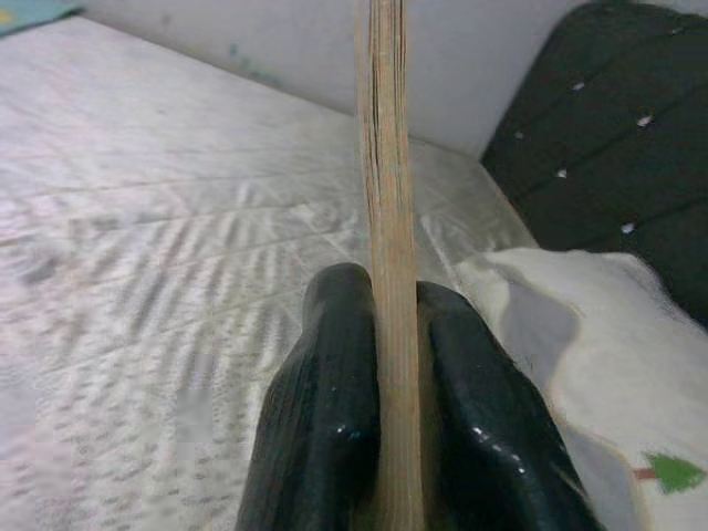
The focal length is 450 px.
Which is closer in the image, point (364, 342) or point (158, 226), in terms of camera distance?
point (364, 342)

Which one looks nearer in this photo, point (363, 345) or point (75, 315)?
point (363, 345)

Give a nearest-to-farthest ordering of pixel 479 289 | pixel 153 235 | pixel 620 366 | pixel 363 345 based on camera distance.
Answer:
pixel 363 345 < pixel 620 366 < pixel 153 235 < pixel 479 289

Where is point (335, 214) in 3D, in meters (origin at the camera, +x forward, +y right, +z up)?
(0.837, -0.043, 0.094)

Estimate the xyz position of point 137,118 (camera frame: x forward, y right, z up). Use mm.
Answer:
(844, -415, 274)

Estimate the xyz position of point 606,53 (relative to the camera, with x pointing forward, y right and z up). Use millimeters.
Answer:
(1019, 560, 479)

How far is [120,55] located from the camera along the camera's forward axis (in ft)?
3.428

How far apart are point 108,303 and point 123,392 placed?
117 millimetres

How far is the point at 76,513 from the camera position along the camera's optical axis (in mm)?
332

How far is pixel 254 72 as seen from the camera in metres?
1.278

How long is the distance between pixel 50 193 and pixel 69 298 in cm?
20.4

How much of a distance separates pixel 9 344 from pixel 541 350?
587 millimetres

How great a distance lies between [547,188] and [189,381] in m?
0.944

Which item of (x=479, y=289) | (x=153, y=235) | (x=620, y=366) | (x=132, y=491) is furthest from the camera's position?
(x=479, y=289)

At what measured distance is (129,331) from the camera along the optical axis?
0.471 m

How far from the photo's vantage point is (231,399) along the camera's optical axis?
452mm

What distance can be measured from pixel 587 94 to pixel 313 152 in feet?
2.124

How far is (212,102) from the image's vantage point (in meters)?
1.035

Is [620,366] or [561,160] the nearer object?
[620,366]

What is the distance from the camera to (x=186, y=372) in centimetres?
45.8

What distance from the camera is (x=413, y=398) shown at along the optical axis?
69 millimetres

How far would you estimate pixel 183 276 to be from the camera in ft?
1.852

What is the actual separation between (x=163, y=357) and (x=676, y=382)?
554 mm
